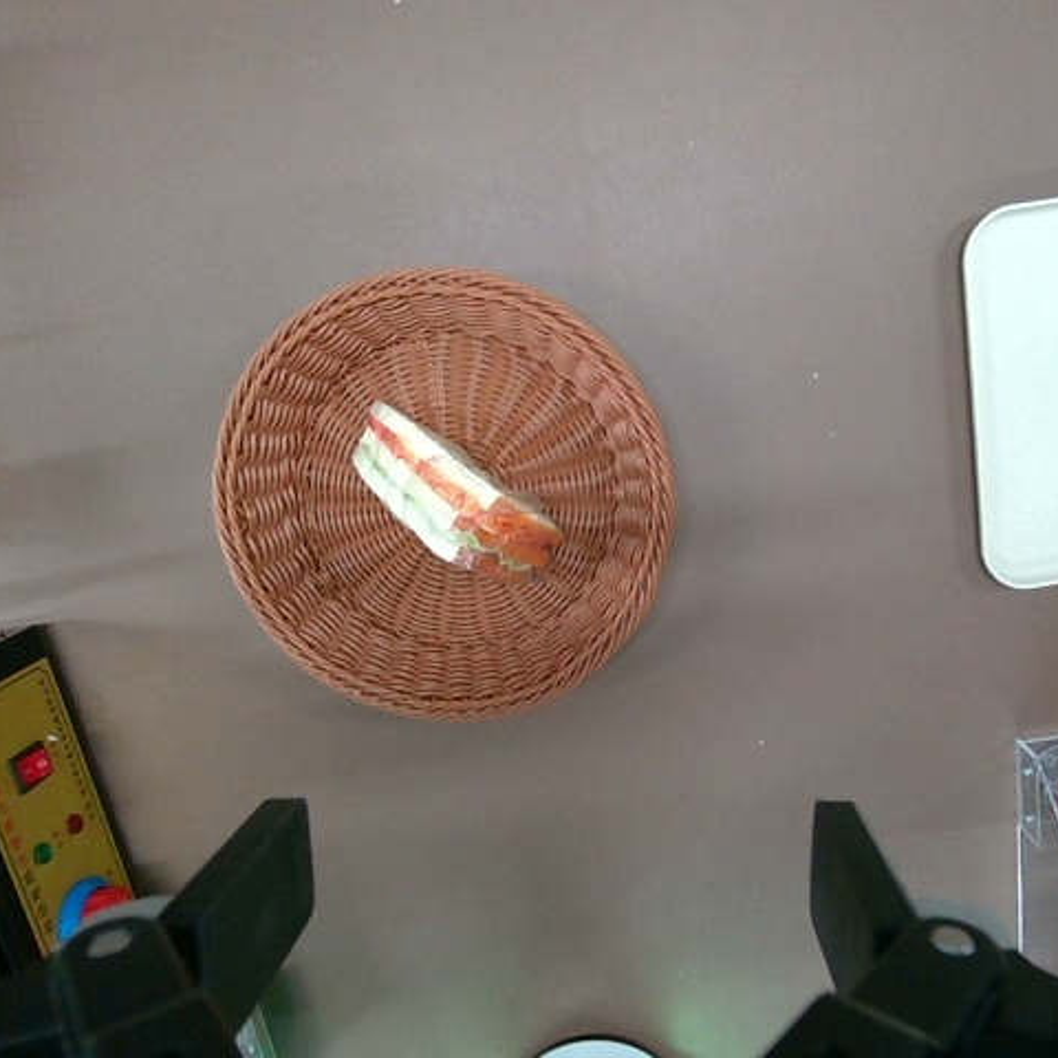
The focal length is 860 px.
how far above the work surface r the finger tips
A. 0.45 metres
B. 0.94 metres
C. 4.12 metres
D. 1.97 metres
A.
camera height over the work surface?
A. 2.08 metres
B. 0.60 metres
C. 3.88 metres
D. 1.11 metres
B.
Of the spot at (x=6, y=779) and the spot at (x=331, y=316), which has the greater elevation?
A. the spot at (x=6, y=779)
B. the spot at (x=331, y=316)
A.
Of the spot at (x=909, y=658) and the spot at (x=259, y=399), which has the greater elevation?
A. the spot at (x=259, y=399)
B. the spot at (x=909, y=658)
A.
